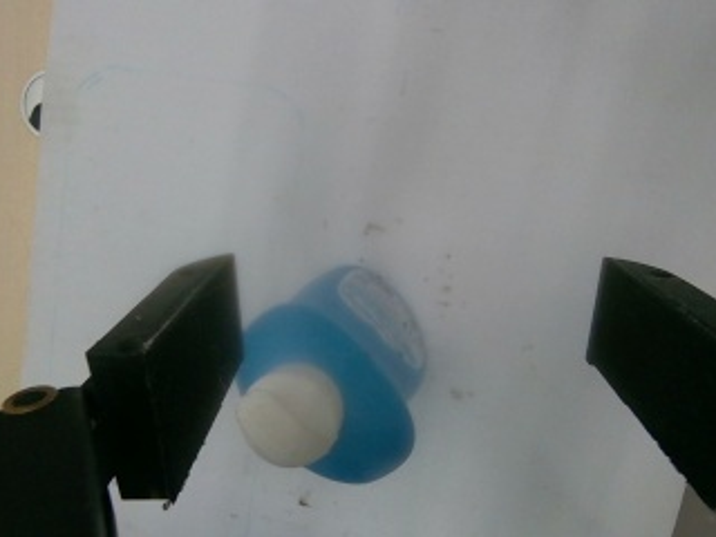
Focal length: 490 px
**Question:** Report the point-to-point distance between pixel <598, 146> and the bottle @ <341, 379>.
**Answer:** Roughly 24.0 cm in a straight line.

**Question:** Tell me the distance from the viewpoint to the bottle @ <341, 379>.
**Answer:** Looks like 17.3 cm.

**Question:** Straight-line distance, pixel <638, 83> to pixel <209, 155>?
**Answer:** 29.0 cm or so.

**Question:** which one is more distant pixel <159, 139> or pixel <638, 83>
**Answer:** I'd go with pixel <159, 139>.

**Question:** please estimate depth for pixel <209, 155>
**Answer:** Maybe 35.1 cm.

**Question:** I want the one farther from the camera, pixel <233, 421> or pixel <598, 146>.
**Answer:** Pixel <233, 421>, I'd say.

